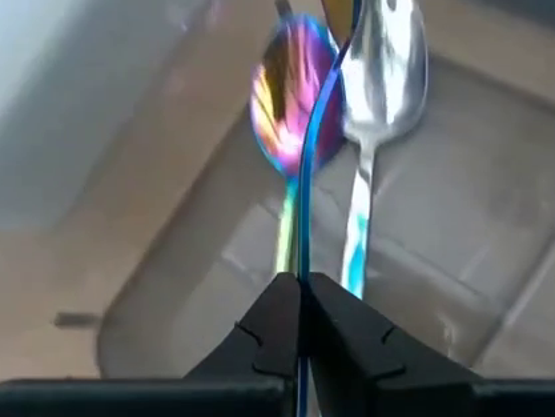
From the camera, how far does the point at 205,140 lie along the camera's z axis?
178 mm

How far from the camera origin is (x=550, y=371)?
0.126m

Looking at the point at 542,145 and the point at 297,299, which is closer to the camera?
the point at 297,299

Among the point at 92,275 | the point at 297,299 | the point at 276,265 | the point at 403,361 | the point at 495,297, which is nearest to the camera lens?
the point at 403,361

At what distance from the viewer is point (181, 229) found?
172mm

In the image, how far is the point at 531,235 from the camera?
0.138 metres

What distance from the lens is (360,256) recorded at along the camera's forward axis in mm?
143

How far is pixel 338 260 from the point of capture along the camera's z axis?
145 millimetres

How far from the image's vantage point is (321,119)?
14.1cm

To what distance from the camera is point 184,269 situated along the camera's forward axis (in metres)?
0.167

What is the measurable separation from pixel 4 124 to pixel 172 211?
0.218 feet

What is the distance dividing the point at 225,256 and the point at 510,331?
0.320ft

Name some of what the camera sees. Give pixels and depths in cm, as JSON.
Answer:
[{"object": "thin blue spoon handle", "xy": [318, 121], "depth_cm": 14.1}]

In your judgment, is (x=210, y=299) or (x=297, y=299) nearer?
(x=297, y=299)

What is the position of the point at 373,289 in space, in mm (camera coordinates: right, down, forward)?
(32, 27, 146)

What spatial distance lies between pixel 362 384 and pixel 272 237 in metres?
0.101

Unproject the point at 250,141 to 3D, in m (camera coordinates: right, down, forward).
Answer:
(-0.011, -0.027, 0.173)

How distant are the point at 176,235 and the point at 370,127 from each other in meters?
0.085
